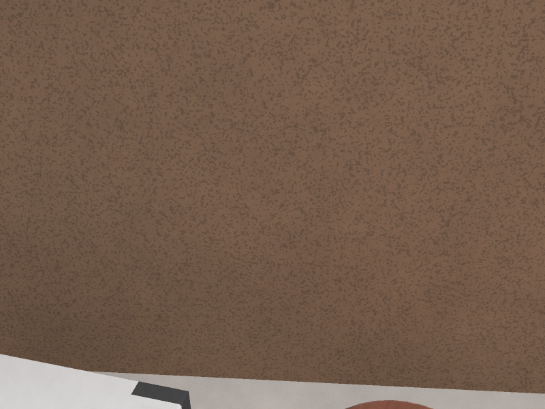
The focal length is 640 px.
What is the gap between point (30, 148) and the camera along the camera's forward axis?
29.0 cm

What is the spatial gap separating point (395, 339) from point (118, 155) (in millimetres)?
166

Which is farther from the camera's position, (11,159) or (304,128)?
(11,159)

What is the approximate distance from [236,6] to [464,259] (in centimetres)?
15.5

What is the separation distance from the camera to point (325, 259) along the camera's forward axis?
0.307 meters

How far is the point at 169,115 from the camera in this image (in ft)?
0.904

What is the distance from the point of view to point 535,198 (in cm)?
28.1

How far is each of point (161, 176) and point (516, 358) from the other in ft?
0.661

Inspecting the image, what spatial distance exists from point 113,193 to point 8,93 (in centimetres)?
6.2

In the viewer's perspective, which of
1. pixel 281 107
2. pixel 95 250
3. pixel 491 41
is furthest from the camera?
pixel 95 250

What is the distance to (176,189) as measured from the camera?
294 mm

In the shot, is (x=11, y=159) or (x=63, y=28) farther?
(x=11, y=159)

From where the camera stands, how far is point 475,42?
0.248 m

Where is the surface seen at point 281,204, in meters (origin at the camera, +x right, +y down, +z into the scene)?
(0.004, 0.000, 0.294)

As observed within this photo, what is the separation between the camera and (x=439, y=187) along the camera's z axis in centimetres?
28.2

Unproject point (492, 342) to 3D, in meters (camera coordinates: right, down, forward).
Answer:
(0.111, 0.070, 0.325)

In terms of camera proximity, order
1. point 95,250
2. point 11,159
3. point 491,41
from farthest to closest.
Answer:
1. point 95,250
2. point 11,159
3. point 491,41

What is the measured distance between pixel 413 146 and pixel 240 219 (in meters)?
0.086

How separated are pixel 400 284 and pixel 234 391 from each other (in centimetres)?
10.9

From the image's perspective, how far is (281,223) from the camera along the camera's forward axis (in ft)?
0.981

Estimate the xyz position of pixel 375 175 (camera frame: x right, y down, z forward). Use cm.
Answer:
(4.5, -1.3, 28.2)

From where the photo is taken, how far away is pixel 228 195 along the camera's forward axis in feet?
0.963

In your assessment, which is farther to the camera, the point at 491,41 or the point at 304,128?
the point at 304,128
